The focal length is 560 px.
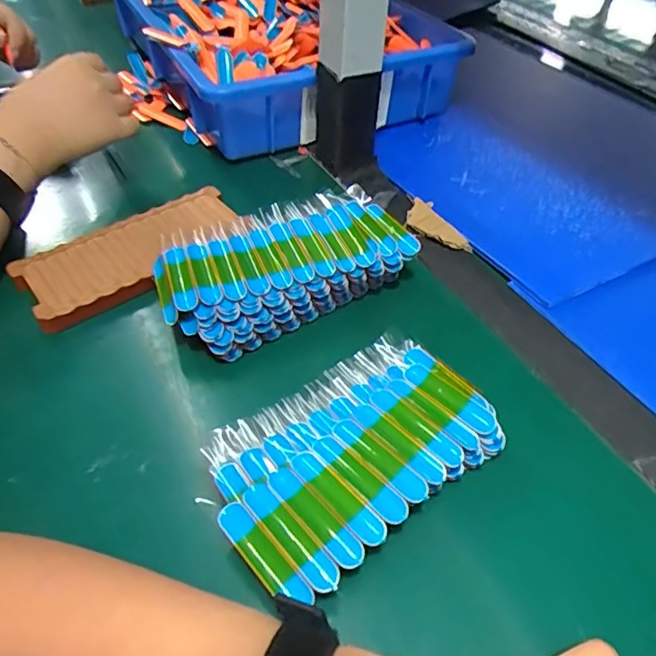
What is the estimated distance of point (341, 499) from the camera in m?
0.285

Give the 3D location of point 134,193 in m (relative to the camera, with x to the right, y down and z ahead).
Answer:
(-0.189, -0.131, 0.545)

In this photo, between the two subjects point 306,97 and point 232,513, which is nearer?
point 232,513

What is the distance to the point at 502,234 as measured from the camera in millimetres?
465

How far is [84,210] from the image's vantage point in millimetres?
541

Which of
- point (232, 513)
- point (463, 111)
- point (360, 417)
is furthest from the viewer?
point (463, 111)

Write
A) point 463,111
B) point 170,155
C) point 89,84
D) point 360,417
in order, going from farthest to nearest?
point 463,111 → point 170,155 → point 89,84 → point 360,417

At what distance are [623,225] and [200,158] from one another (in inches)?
15.47

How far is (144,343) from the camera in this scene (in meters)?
0.386

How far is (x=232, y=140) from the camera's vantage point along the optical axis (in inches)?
20.60

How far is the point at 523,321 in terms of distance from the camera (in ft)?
1.316

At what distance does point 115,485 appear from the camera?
0.314 meters

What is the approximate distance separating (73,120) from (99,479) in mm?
313

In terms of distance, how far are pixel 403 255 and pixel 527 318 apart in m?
0.101

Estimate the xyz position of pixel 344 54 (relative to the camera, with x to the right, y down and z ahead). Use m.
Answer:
(0.013, -0.219, 0.448)

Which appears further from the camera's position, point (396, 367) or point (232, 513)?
point (396, 367)

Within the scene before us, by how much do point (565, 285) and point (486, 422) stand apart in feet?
0.523

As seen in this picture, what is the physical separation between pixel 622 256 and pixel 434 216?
151 millimetres

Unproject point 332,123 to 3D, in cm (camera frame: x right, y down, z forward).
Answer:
(0.4, -18.6, 50.9)

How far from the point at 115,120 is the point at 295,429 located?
324 millimetres

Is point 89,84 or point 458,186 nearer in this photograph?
point 89,84

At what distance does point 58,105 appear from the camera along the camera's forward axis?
1.498 ft

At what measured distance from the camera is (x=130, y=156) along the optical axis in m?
0.556
